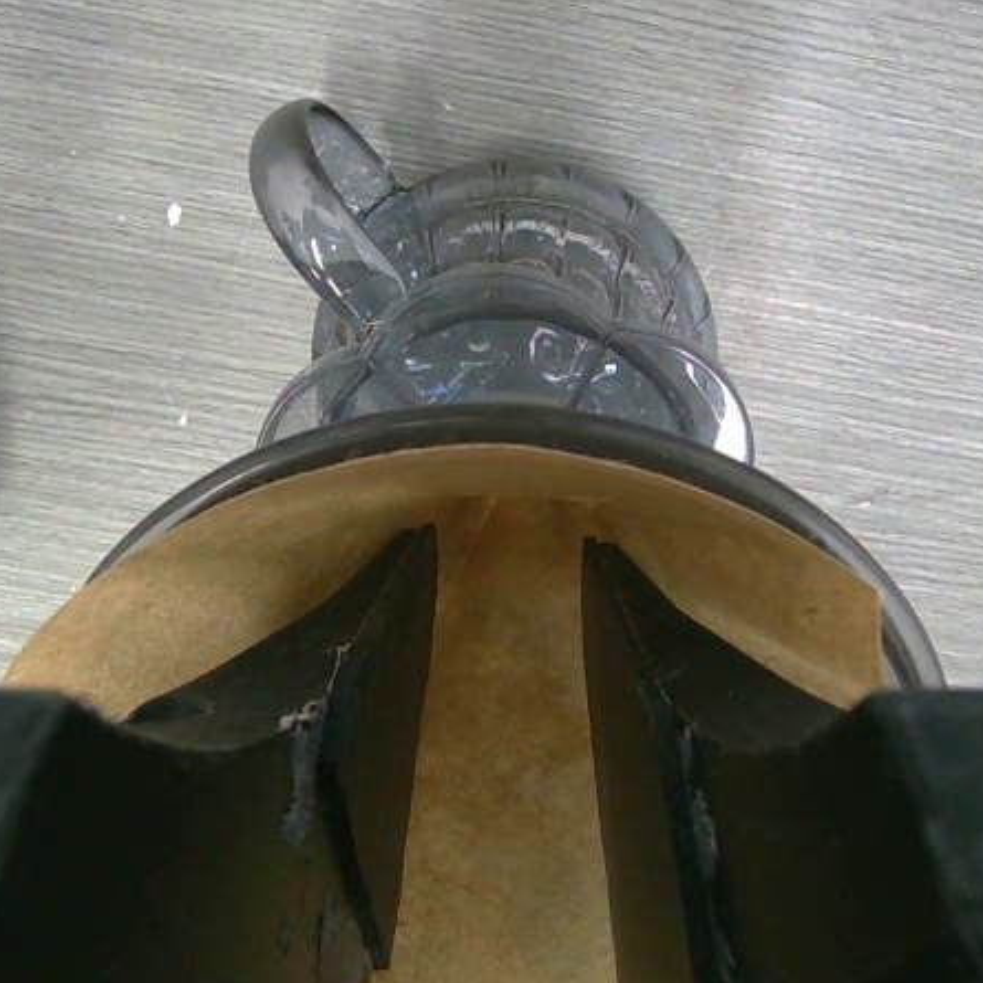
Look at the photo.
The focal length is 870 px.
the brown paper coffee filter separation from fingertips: 4.9 centimetres
